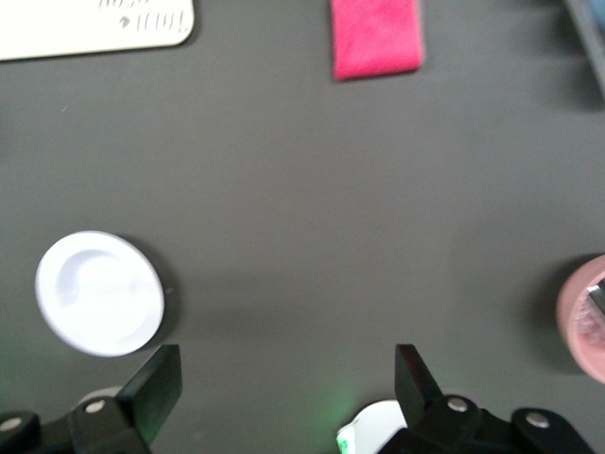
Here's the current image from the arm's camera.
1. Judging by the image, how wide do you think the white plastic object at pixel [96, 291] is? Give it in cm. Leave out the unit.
21.9
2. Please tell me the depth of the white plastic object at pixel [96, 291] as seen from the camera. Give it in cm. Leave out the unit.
62.7
